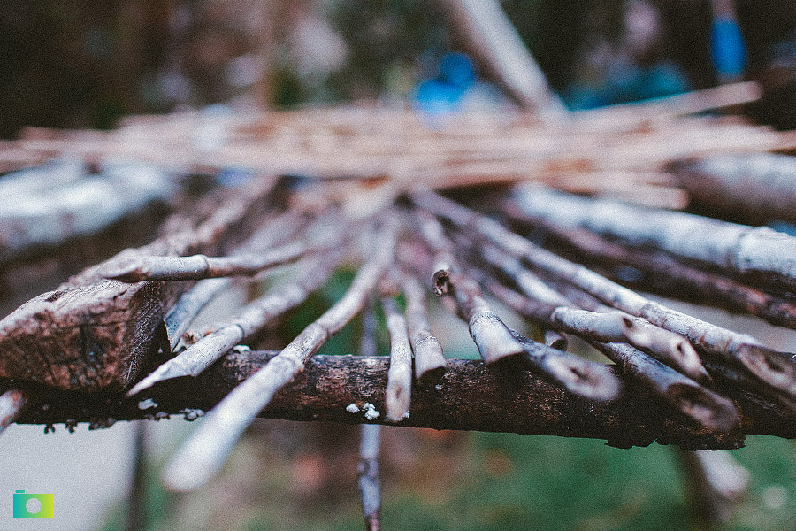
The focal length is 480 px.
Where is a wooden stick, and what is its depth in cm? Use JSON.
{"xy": [432, 404], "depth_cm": 32.0}
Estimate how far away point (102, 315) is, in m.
0.29
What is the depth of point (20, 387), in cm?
30.3
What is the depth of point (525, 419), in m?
0.32
